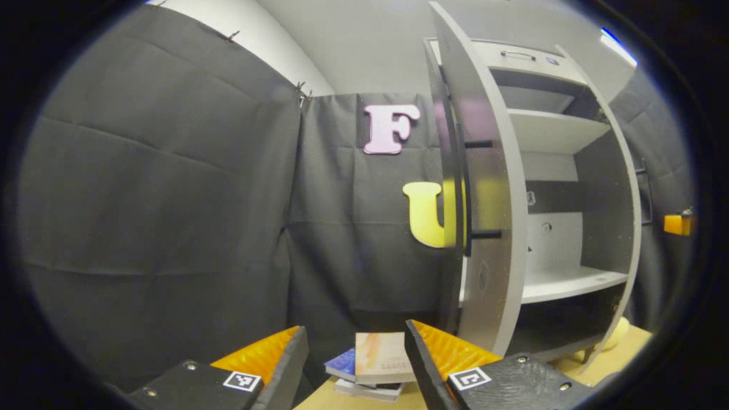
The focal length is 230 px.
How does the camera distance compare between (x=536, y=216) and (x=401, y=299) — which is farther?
(x=401, y=299)

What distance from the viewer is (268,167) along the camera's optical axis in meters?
0.921

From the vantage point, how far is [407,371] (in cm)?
46.5

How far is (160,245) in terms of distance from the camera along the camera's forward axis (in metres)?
0.439

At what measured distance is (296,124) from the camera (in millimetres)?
1133

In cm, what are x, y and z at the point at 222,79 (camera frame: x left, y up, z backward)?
(57.0, 60.4, -66.5)

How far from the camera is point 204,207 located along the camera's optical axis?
2.007 ft

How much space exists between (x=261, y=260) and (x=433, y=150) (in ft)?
3.040

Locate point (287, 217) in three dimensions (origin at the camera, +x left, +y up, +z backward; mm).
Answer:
(364, -67, -1026)

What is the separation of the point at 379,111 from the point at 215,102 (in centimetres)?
79.4

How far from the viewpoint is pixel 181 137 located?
521mm

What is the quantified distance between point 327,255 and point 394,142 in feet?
2.216

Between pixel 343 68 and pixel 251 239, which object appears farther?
pixel 343 68

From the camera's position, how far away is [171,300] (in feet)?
1.405

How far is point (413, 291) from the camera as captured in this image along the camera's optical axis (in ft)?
2.877

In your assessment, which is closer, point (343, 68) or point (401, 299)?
point (401, 299)

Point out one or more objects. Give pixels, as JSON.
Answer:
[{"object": "cabinet", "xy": [560, 187]}]

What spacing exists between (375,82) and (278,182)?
7.286 ft
